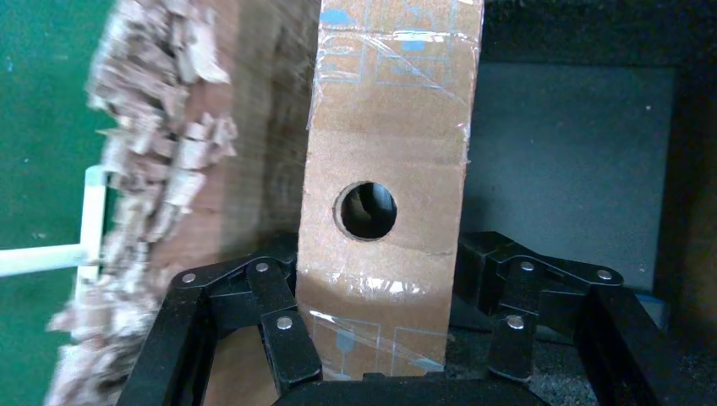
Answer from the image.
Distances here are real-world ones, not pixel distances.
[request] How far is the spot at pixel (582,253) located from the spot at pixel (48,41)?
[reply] 47.9 cm.
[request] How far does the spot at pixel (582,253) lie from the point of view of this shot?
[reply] 26.1 cm.
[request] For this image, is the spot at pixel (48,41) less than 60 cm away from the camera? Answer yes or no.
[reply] Yes.
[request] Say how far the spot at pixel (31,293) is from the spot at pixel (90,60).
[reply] 23.2 cm.
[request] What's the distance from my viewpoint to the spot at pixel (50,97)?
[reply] 33.2 cm.
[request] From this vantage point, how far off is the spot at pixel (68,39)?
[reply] 32.2 cm.
